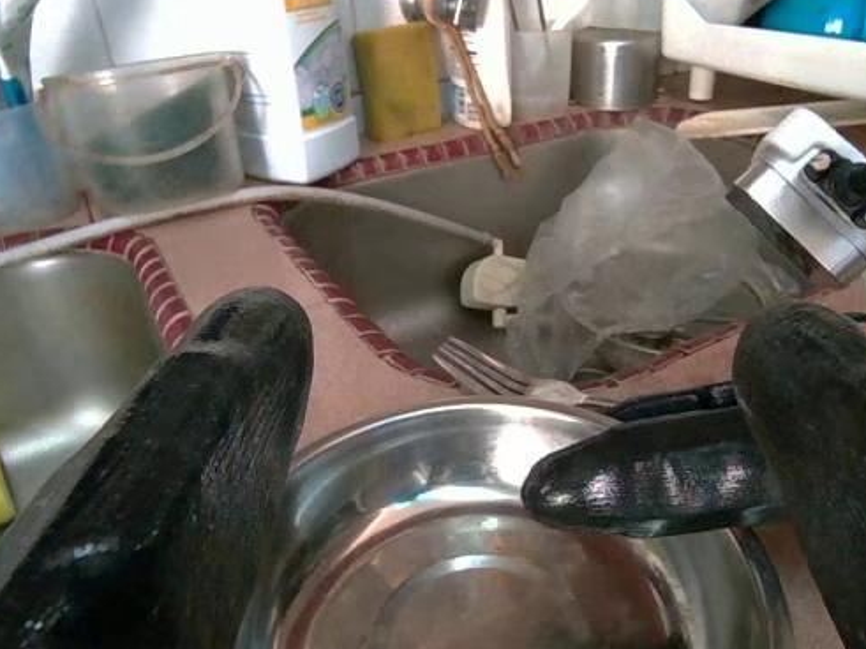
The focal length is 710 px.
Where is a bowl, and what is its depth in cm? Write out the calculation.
Location: (417, 589)
Opposite edges: (281, 552), (761, 552)
Apparent span = 761 - 281 = 480 px
Physical span ~ 13.3 cm
Distance from the camera = focal length * physical span / apparent span = 710 * 13.3 / 480 = 19.7 cm
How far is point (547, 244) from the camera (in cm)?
59.6
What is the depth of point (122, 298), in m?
0.45
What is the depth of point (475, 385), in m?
0.29
